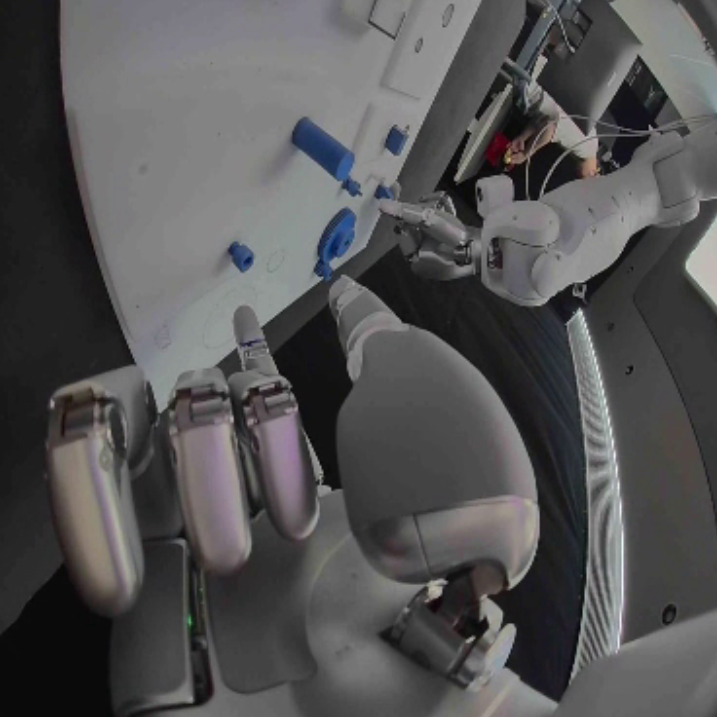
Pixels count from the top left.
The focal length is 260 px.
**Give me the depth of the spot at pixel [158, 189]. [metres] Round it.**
0.08 m

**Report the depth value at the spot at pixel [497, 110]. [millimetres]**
1200 mm

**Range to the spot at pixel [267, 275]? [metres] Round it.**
0.23 m

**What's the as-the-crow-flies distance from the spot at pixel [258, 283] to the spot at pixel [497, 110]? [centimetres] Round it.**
178 cm

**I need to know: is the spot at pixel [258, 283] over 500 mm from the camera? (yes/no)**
no

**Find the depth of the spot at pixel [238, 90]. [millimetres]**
84 mm

